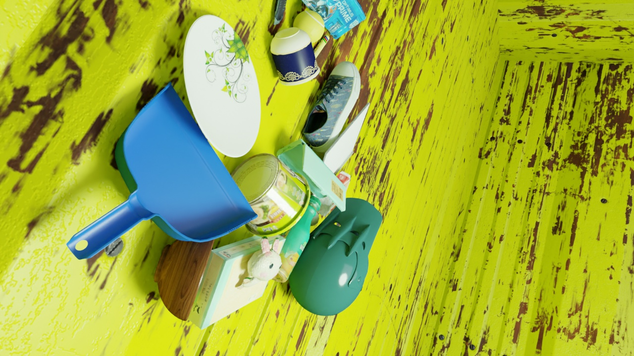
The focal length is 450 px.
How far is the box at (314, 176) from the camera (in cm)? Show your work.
Endpoints: (282, 147), (345, 209)
Physical span: about 19.2 cm
Span in the image = sqrt((345 - 282)^2 + (209 - 147)^2) = 88 px
Distance = focal length * physical span / span in the image = 450 * 19.2 / 88 = 98.2 cm
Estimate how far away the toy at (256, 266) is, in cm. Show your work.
Endpoints: (278, 238), (236, 287)
Physical span: about 11.4 cm
Span in the image = sqrt((278 - 236)^2 + (287 - 238)^2) = 65 px
Distance = focal length * physical span / span in the image = 450 * 11.4 / 65 = 78.9 cm
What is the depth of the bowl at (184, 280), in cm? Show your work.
Endpoints: (210, 240), (183, 320)
Physical span: about 13.2 cm
Span in the image = sqrt((210 - 183)^2 + (320 - 240)^2) = 84 px
Distance = focal length * physical span / span in the image = 450 * 13.2 / 84 = 70.7 cm
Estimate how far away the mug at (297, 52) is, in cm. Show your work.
Endpoints: (285, 28), (301, 83)
Physical span: about 11.3 cm
Span in the image = sqrt((301 - 285)^2 + (83 - 28)^2) = 57 px
Distance = focal length * physical span / span in the image = 450 * 11.3 / 57 = 89.2 cm
